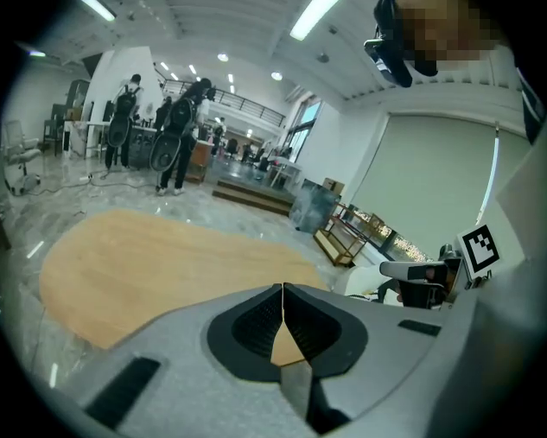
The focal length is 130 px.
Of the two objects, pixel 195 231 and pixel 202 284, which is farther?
pixel 195 231

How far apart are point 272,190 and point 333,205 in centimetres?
137.9

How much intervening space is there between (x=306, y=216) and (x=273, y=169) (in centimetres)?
250.2

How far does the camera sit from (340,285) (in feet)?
3.279

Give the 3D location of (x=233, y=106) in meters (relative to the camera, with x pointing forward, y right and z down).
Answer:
(4.120, -1.590, -4.394)

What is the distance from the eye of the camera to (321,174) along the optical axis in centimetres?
265.2

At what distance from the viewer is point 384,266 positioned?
0.170 m

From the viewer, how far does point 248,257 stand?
0.473 m

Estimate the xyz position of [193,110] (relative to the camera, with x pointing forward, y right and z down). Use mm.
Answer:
(1054, -877, -1173)

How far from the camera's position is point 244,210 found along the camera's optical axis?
1950mm

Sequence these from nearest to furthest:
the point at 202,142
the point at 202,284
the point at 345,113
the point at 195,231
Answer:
1. the point at 202,284
2. the point at 195,231
3. the point at 202,142
4. the point at 345,113

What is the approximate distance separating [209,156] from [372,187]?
282.7cm

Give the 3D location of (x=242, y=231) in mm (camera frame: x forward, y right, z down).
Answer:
(1433, -345, 144)

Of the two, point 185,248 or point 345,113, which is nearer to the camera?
point 185,248

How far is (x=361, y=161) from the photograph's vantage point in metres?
1.756

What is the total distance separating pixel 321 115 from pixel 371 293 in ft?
13.717

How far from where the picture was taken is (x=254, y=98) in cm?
394.0

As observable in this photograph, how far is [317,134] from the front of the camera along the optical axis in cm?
306.7

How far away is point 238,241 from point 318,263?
1.210 metres

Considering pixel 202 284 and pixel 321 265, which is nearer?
pixel 202 284

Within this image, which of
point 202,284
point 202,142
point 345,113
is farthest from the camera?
point 345,113

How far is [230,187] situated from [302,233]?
151.4cm

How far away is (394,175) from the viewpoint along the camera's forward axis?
4.635 ft
